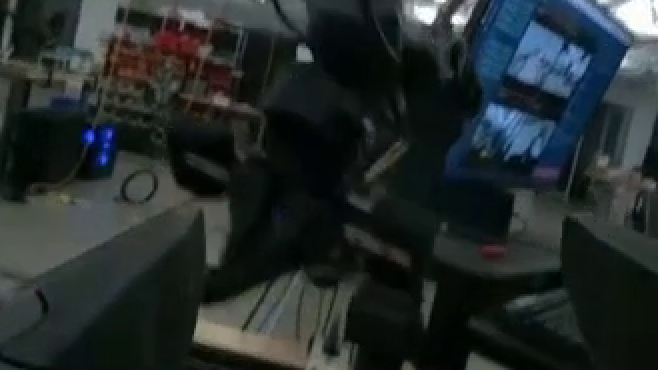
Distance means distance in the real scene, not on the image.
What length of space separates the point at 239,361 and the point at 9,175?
3.381m

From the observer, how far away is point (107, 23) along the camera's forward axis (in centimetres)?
473.2

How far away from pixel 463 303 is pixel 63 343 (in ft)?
3.281

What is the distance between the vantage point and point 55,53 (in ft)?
15.265

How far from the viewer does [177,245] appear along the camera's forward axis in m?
0.092

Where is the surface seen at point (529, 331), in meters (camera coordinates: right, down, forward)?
(0.288, 0.208, 0.954)

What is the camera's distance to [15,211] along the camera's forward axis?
3.304 meters

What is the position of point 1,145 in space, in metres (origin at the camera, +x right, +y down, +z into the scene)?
(-1.914, -0.238, 3.750)

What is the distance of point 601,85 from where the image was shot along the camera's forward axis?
149.0 centimetres

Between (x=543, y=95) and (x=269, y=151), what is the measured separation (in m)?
1.050

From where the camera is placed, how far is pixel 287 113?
379mm

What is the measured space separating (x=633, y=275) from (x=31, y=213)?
359.9 cm

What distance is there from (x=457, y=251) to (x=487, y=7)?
0.415 m

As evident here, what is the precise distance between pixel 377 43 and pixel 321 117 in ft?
0.182

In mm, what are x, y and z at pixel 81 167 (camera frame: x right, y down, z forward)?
(-1617, -124, 4216)

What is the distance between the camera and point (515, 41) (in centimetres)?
115.7

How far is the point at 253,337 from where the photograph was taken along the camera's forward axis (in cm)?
90.3

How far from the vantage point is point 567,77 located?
4.446ft
